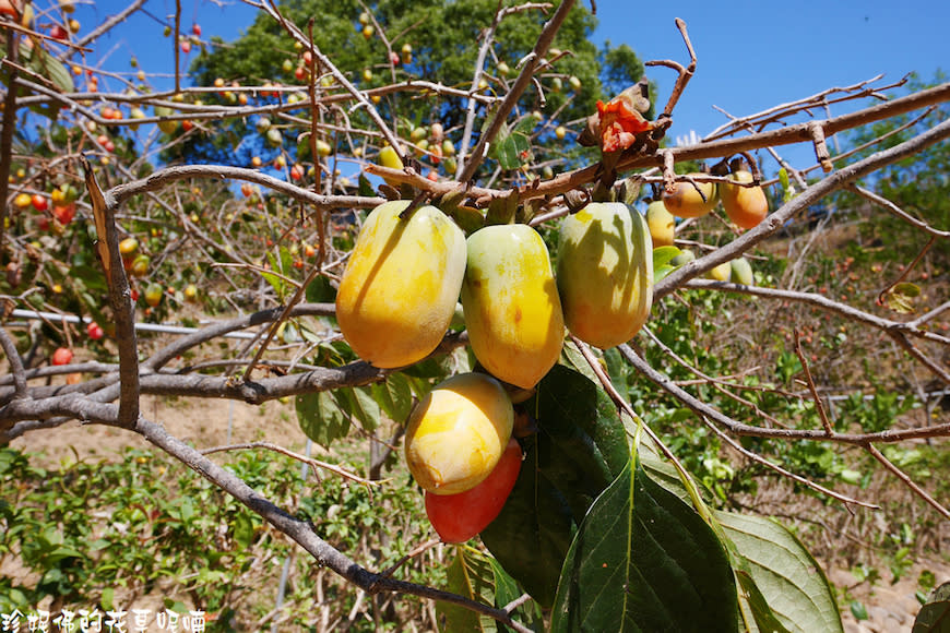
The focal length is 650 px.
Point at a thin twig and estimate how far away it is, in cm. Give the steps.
Position in the image: (293, 455)
Endpoints: (199, 451), (380, 481)
Span in pixels = sqrt((380 - 199)**2 + (481 - 451)**2) = 183 px
Actual span ~ 10.8 cm
Depth = focal length * actual span / span in pixels = 650 * 10.8 / 183 = 38.4 cm
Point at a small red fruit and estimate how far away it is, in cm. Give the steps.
Position in the image: (475, 500)
Endpoints: (438, 533), (520, 461)
Span in pixels = sqrt((520 - 438)**2 + (533 - 461)**2) = 109 px
Actual span ~ 4.9 cm
Depth = focal length * actual span / span in pixels = 650 * 4.9 / 109 = 29.2 cm
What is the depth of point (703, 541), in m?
0.27
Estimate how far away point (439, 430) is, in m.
0.27
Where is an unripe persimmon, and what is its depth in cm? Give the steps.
Position in the image: (400, 285)
Endpoints: (376, 366), (424, 206)
Span in pixels = sqrt((424 - 376)**2 + (366 - 206)**2) = 167 px
Actual span ~ 6.8 cm
Depth = focal length * actual span / span in pixels = 650 * 6.8 / 167 = 26.5 cm
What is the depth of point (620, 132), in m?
0.26
